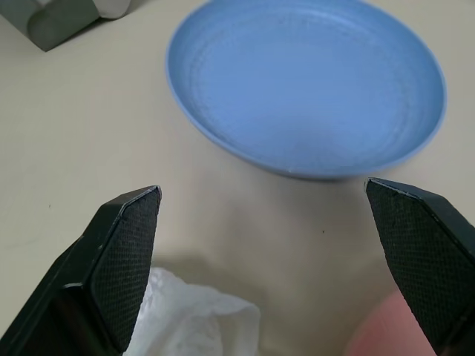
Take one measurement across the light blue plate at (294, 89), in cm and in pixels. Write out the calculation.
Actual size ≈ 19.1 cm
Opposite edges: (171, 89), (444, 89)
Apparent size = 444 - 171 = 273 px
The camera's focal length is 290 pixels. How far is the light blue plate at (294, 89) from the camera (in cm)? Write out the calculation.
Depth = focal length * actual size / apparent size = 290 * 19.1 / 273 = 20.3 cm
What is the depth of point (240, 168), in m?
0.186
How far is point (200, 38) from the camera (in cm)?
23.4
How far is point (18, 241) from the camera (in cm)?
15.6
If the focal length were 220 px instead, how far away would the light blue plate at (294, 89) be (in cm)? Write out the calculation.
Depth = focal length * actual size / apparent size = 220 * 19.1 / 273 = 15.4 cm
